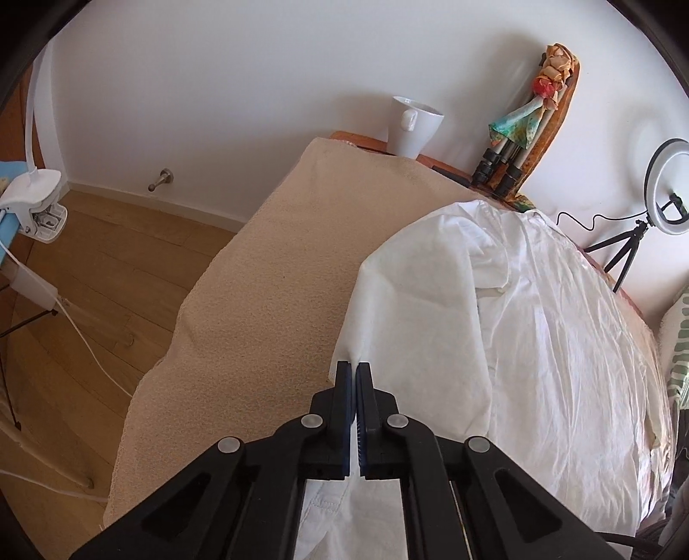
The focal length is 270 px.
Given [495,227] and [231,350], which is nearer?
[231,350]

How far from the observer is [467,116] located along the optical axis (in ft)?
1.17

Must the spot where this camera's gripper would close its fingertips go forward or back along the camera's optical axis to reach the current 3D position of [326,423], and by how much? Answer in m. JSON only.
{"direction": "back", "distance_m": 0.058}

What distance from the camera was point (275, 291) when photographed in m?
0.18

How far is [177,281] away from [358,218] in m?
0.55

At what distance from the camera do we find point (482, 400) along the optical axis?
0.12 m

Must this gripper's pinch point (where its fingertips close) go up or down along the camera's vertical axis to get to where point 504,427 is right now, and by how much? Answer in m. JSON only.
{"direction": "down", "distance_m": 0.061}

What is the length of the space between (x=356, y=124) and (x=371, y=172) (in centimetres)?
19.8

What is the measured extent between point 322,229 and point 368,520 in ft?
0.72

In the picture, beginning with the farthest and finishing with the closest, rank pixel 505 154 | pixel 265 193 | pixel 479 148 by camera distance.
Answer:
pixel 265 193 > pixel 479 148 > pixel 505 154

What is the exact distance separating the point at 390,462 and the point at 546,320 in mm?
245

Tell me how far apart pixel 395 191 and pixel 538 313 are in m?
0.21

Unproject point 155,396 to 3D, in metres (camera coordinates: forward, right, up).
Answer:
(0.116, -0.111, -0.058)

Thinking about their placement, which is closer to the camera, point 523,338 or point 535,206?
point 523,338

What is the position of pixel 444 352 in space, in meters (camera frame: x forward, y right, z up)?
(0.137, 0.053, -0.031)

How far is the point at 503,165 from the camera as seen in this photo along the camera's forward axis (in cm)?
36.7

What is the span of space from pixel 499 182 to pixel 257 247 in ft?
1.41

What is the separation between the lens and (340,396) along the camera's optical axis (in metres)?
0.09

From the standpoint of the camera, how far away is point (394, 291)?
153mm

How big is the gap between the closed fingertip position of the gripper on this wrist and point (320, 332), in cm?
4.4

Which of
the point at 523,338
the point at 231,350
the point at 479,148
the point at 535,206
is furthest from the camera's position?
the point at 535,206

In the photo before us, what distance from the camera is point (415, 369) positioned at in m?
0.13

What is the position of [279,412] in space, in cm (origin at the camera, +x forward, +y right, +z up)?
(13.4, -3.8, -6.4)

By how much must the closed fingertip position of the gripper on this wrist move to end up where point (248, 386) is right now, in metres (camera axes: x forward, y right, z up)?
(0.007, -0.056, -0.016)

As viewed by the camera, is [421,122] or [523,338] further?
[421,122]

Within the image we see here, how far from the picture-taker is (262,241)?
0.659 feet

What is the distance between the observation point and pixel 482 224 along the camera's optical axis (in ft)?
0.96
